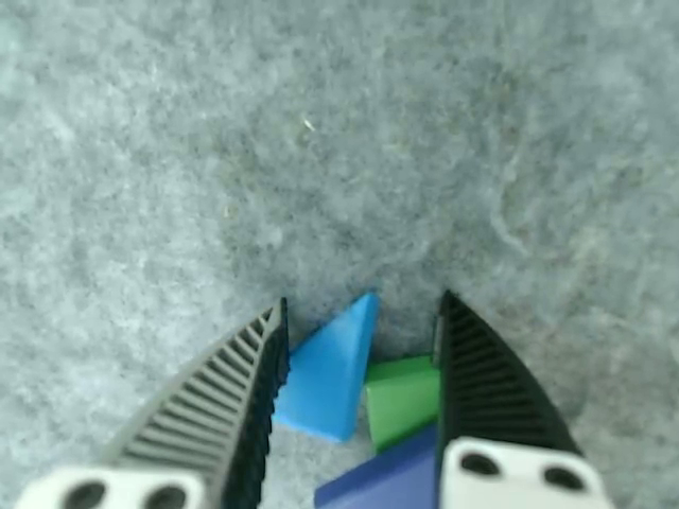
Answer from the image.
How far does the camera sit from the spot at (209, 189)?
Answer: 10.7 cm
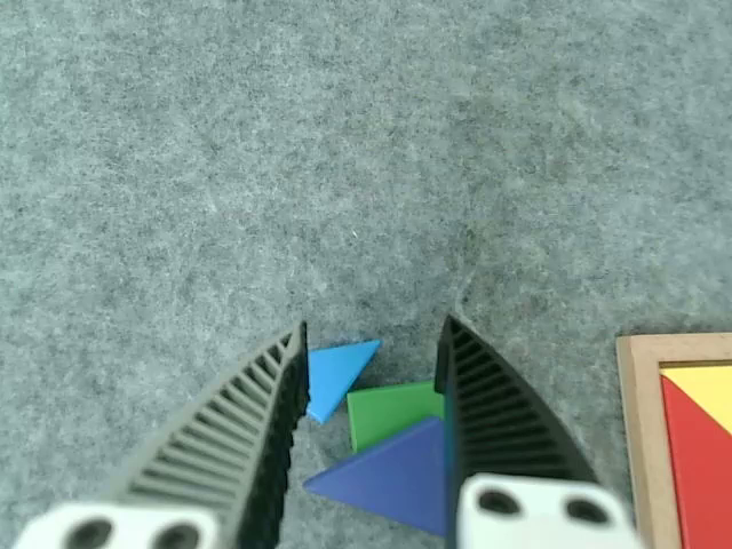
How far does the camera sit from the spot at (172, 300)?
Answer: 17.8 cm
